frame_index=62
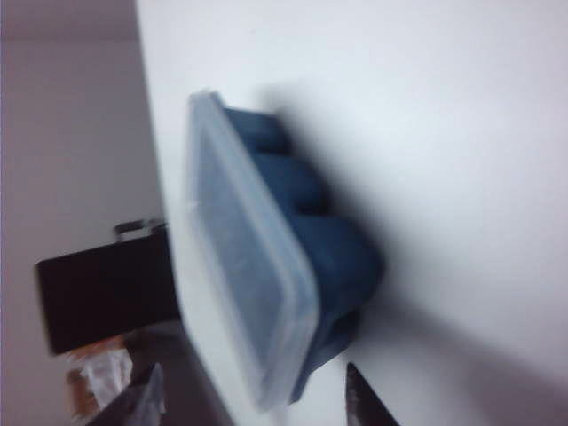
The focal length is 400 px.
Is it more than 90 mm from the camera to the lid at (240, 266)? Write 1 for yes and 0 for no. 1
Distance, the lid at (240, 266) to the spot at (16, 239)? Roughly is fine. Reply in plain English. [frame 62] From the lid at (240, 266) to the spot at (16, 239) it is 2889 mm.
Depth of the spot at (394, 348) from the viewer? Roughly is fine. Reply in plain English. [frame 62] Judging by eye, the spot at (394, 348) is 138 mm from the camera.
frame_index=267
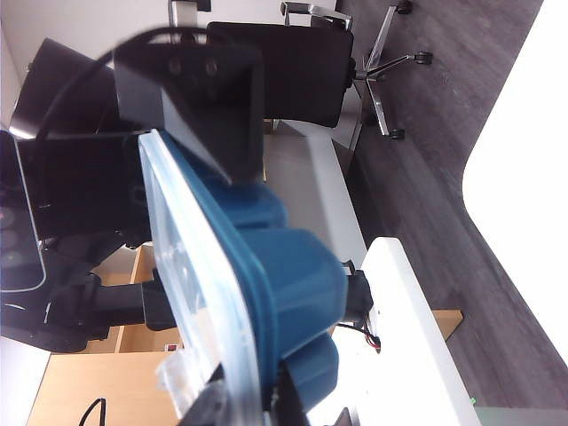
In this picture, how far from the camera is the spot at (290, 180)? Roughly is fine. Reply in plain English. The distance from the camera to the spot at (290, 180) is 2265 mm.
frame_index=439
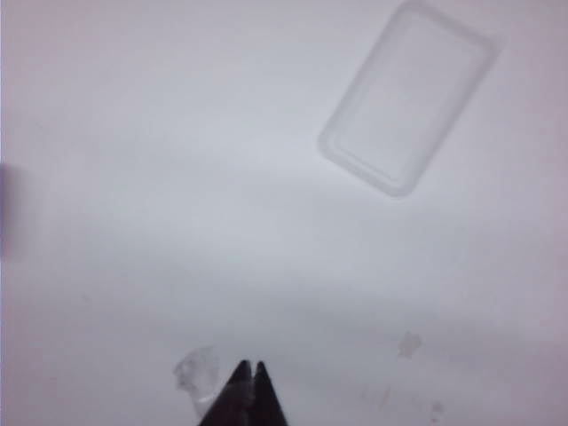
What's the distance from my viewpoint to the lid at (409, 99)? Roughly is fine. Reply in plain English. Measured from the camera, the lid at (409, 99) is 272 mm away.
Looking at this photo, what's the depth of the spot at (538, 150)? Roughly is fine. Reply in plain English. The photo places the spot at (538, 150) at a depth of 262 mm.
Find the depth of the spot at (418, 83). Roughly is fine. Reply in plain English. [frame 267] Relative to the camera, the spot at (418, 83) sits at a depth of 1876 mm.
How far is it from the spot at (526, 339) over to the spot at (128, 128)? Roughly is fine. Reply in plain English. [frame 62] The actual distance between the spot at (526, 339) and the spot at (128, 128) is close to 2877 mm.
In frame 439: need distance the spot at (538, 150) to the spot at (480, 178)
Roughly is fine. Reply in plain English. In the real scene, the spot at (538, 150) and the spot at (480, 178) are separated by 40 mm, point to point.
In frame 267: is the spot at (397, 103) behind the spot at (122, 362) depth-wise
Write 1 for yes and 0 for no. 0
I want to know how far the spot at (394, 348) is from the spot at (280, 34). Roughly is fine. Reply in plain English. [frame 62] Between the spot at (394, 348) and the spot at (280, 34), the distance is 136 mm.
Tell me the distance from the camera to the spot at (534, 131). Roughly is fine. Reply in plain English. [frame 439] The camera sees the spot at (534, 131) at a depth of 263 mm.
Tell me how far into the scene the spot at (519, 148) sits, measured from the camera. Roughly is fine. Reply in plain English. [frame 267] Measured from the camera, the spot at (519, 148) is 377 mm away.
